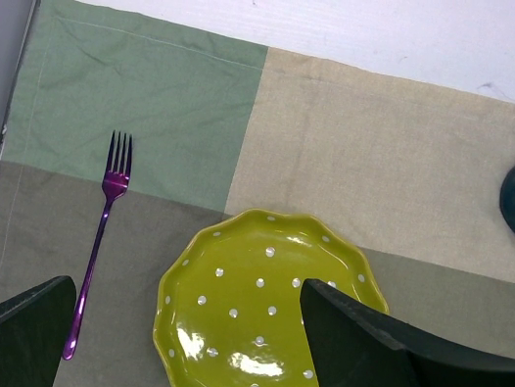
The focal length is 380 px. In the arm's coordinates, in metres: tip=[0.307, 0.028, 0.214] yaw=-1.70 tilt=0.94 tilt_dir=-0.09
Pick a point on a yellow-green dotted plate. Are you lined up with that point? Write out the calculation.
Yellow-green dotted plate: at (264, 333)
Where the gripper would land if lowered straight down: (205, 272)
Error right in the picture ≈ 0.052 m
Error up in the picture ≈ -0.053 m
Picture right, in the arm's axes = (cos(yaw), sin(yaw)) = (cos(-1.70), sin(-1.70)) = (-0.129, -0.992)
Picture up, in the arm's axes = (-sin(yaw), cos(yaw)) = (0.992, -0.129)
Move = error right × picture right + error up × picture up = 0.052 × (-0.129, -0.992) + (-0.053) × (0.992, -0.129) = (-0.059, -0.045) m
Target = tip + move = (0.307, 0.028) + (-0.059, -0.045) = (0.248, -0.017) m
Distance to move = √((-0.059)² + (-0.045)²) = 0.074 m
Lined up (within 0.02 m)? 0.074 ≥ 0.02, so no
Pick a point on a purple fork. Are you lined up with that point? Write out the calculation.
Purple fork: at (116, 183)
Where the gripper would land if lowered straight down: (205, 272)
Error right in the picture ≈ -0.082 m
Error up in the picture ≈ 0.079 m
Picture right, in the arm's axes = (cos(yaw), sin(yaw)) = (cos(-1.70), sin(-1.70)) = (-0.129, -0.992)
Picture up, in the arm's axes = (-sin(yaw), cos(yaw)) = (0.992, -0.129)
Move = error right × picture right + error up × picture up = -0.082 × (-0.129, -0.992) + 0.079 × (0.992, -0.129) = (0.089, 0.071) m
Target = tip + move = (0.307, 0.028) + (0.089, 0.071) = (0.396, 0.099) m
Distance to move = √(0.089² + 0.071²) = 0.114 m
Lined up (within 0.02 m)? 0.114 ≥ 0.02, so no
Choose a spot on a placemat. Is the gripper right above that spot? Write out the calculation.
Placemat: at (167, 108)
Where the gripper would land if lowered straight down: (205, 272)
Error right in the picture ≈ -0.035 m
Error up in the picture ≈ 0.148 m
Picture right, in the arm's axes = (cos(yaw), sin(yaw)) = (cos(-1.70), sin(-1.70)) = (-0.129, -0.992)
Picture up, in the arm's axes = (-sin(yaw), cos(yaw)) = (0.992, -0.129)
Move = error right × picture right + error up × picture up = -0.035 × (-0.129, -0.992) + 0.148 × (0.992, -0.129) = (0.151, 0.016) m
Target = tip + move = (0.307, 0.028) + (0.151, 0.016) = (0.458, 0.044) m
Distance to move = √(0.151² + 0.016²) = 0.152 m
Lined up (within 0.02 m)? 0.152 ≥ 0.02, so no
